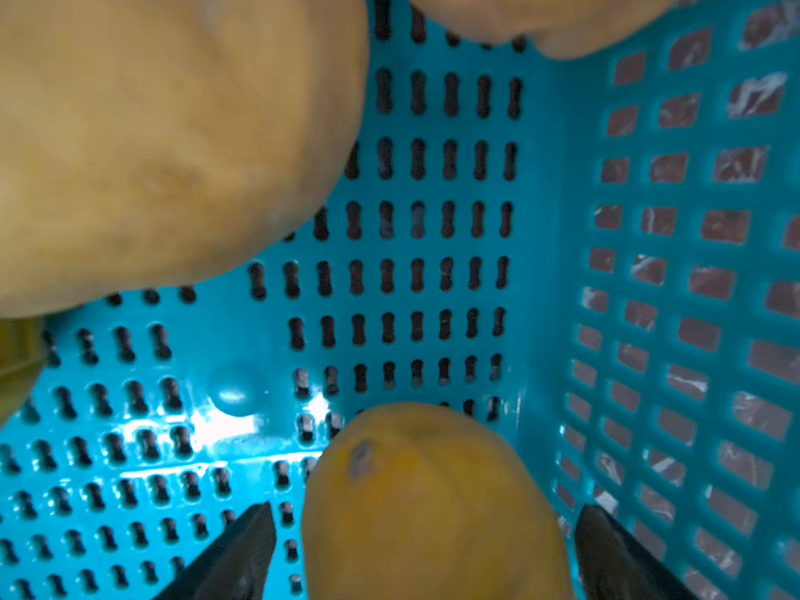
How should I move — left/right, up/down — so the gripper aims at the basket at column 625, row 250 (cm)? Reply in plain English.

The planar move that aligns the end effector with the basket at column 625, row 250 is 5 cm to the right and 6 cm up.

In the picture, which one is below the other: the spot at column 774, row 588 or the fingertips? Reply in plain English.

In the picture, the spot at column 774, row 588 is below the fingertips.

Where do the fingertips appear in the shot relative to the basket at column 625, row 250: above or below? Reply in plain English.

In the shot, the fingertips are below the basket at column 625, row 250.

